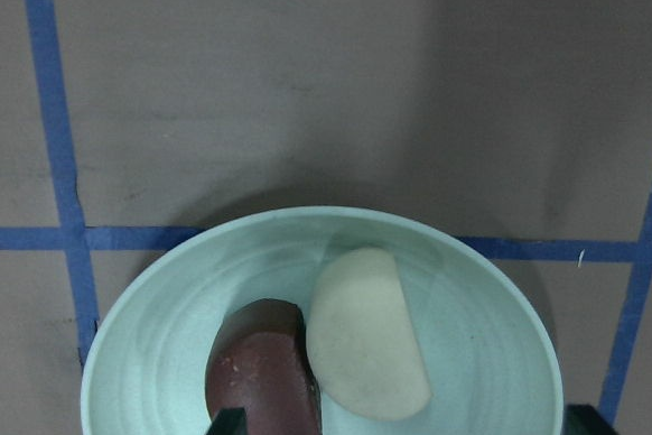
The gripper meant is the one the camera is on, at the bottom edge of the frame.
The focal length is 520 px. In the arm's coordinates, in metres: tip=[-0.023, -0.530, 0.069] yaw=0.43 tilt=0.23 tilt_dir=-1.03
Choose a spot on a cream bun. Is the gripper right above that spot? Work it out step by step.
Cream bun: pixel (368, 335)
Going straight down, the gripper lands at: (393, 366)
Gap right in the image: about -0.010 m
Gap up in the image: about 0.012 m
Image right, in the arm's axes = (cos(yaw), sin(yaw)) = (cos(0.43), sin(0.43)) = (0.909, 0.417)
Image up, in the arm's axes = (-sin(yaw), cos(yaw)) = (-0.417, 0.909)
Move = gap right * image right + gap up * image up = -0.010 * (0.909, 0.417) + 0.012 * (-0.417, 0.909) = (-0.014, 0.007) m
New position = tip + move = (-0.023, -0.530) + (-0.014, 0.007) = (-0.037, -0.523) m
Length of the move = sqrt((-0.014)^2 + 0.007^2) = 0.016 m
Lined up (within 0.02 m)? 0.016 < 0.02, so yes
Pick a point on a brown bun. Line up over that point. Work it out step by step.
Brown bun: pixel (266, 383)
Going straight down, the gripper lands at: (393, 366)
Gap right in the image: about -0.047 m
Gap up in the image: about -0.006 m
Image right, in the arm's axes = (cos(yaw), sin(yaw)) = (cos(0.43), sin(0.43)) = (0.909, 0.417)
Image up, in the arm's axes = (-sin(yaw), cos(yaw)) = (-0.417, 0.909)
Move = gap right * image right + gap up * image up = -0.047 * (0.909, 0.417) + (-0.006) * (-0.417, 0.909) = (-0.040, -0.025) m
New position = tip + move = (-0.023, -0.530) + (-0.040, -0.025) = (-0.063, -0.555) m
Length of the move = sqrt((-0.040)^2 + (-0.025)^2) = 0.047 m
Lined up before moving (within 0.02 m)? 0.047 >= 0.02, so no
